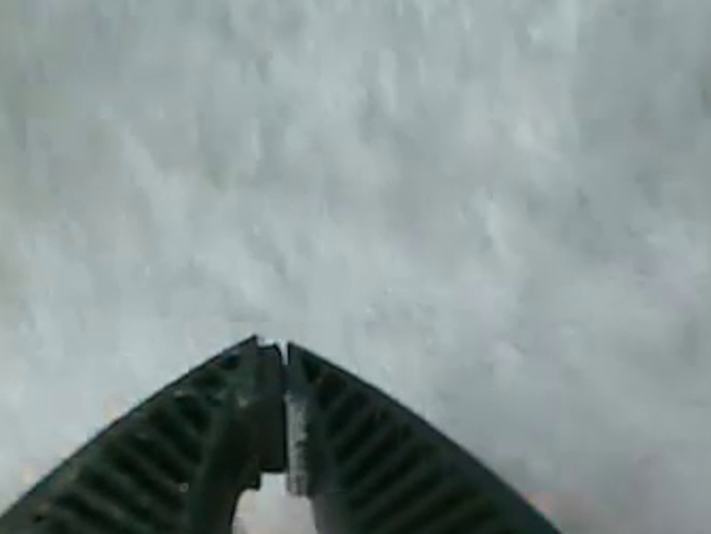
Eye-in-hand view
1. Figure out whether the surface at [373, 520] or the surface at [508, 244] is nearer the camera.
The surface at [373, 520]
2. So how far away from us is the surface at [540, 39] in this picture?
7.2 inches
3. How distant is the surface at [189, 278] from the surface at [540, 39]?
3.5 inches
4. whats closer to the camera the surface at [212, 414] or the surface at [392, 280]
The surface at [212, 414]
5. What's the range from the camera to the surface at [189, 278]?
8.2 inches
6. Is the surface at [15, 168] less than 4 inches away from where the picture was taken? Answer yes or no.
No
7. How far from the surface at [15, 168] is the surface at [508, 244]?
4.1 inches
